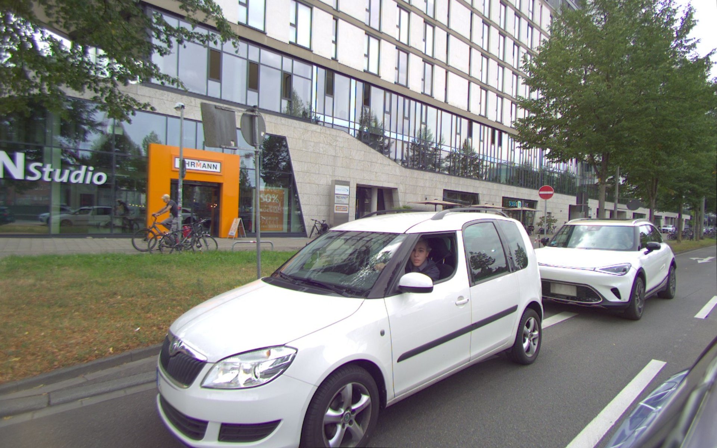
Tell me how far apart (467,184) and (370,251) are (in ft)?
98.2

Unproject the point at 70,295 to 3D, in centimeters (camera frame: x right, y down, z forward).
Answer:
(-439, 113, 574)

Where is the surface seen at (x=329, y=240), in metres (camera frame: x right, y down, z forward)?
(-0.25, 0.21, 3.86)

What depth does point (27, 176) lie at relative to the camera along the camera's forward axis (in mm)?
13642

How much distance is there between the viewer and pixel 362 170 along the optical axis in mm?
24457

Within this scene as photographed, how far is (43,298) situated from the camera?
5.52 metres

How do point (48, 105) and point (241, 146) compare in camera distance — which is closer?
point (241, 146)

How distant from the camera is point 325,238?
12.6 ft

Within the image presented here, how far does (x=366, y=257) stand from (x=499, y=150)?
116 ft

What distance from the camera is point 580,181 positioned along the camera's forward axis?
186 ft

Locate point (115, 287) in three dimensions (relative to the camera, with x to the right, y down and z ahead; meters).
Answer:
(-4.06, 1.11, 6.32)

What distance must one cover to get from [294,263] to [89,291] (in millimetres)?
4435

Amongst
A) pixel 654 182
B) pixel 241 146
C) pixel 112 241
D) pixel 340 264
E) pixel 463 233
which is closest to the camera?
pixel 463 233

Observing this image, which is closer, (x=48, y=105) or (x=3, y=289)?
(x=3, y=289)

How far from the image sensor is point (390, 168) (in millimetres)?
26163

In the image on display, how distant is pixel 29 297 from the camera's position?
552 cm

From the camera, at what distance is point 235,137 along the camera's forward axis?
219 inches

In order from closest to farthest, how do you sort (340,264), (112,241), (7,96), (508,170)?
(340,264) → (7,96) → (112,241) → (508,170)

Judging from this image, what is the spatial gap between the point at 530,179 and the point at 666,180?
55.7ft

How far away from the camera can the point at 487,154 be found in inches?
1362

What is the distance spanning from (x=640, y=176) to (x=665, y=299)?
22.1 metres

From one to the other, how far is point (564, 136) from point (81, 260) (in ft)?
57.0

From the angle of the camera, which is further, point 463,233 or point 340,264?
point 340,264
